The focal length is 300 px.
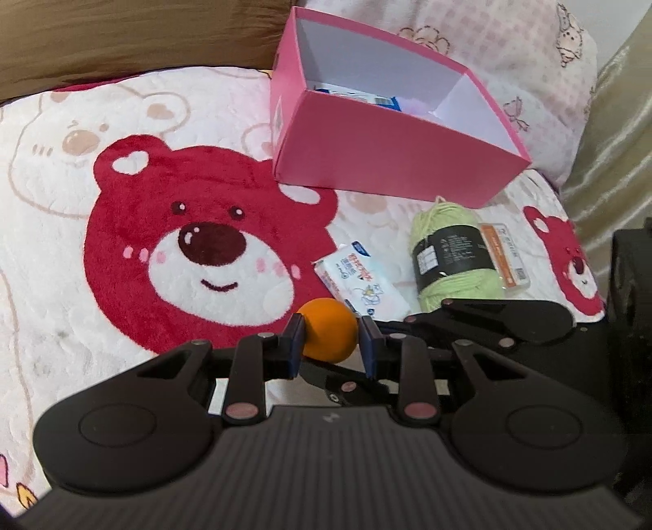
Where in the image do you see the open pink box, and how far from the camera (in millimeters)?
(390, 151), 260 millimeters

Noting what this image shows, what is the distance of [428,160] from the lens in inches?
10.87

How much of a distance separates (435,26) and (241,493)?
52.4 centimetres

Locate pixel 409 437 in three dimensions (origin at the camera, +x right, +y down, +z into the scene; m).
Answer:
(0.016, 0.037, 0.051)

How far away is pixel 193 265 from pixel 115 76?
0.290m

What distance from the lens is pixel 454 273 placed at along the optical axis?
22.9 cm

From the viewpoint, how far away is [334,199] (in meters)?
0.298

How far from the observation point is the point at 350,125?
8.86 inches

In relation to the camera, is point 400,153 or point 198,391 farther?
point 400,153

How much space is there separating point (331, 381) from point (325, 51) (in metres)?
0.385

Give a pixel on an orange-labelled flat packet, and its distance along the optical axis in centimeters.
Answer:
(505,257), 30.5 centimeters

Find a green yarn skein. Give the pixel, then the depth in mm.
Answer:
[452, 257], 235 mm

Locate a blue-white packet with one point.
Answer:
(358, 96)

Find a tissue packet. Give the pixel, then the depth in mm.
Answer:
(360, 285), 240 mm

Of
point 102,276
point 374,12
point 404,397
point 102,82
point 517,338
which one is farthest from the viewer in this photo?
point 374,12

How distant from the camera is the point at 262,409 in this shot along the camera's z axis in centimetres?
6.0

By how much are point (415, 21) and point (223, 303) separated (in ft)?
1.477

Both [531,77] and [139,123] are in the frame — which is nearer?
[139,123]

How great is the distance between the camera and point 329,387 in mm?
140

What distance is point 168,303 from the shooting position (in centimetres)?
19.2

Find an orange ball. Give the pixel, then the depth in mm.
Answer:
(326, 332), 153 mm

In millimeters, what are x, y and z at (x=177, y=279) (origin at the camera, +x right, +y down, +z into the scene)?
(-111, 21, 204)

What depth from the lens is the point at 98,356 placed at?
15.2cm
